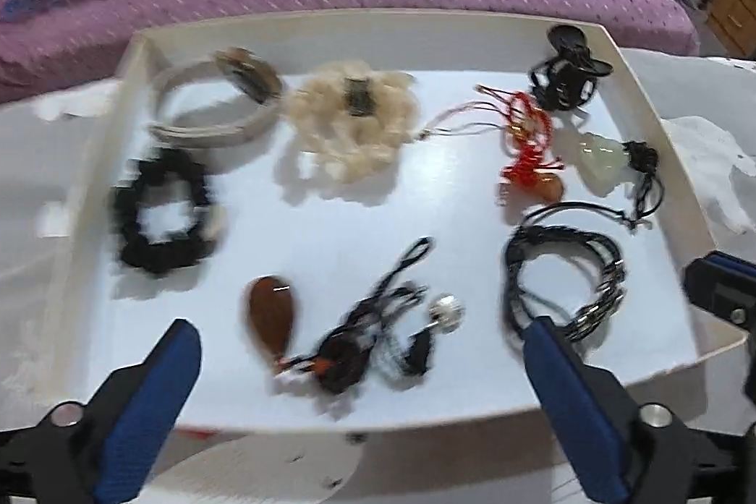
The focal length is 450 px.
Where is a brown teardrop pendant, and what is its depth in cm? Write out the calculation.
Location: (273, 316)
Edge pixels: (269, 276), (272, 366)
Span in pixels = √((272 − 269)² + (366 − 276)²) = 90 px
Real span ≈ 4.0 cm
Distance from the camera = focal length × real span ÷ span in pixels = 450 × 4.0 ÷ 90 = 20.0 cm
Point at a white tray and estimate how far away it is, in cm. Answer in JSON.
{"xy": [85, 193], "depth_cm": 19.4}
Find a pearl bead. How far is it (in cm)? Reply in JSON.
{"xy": [447, 309], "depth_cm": 19.8}
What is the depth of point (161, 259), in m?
0.197
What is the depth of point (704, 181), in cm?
24.1
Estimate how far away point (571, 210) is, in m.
0.229
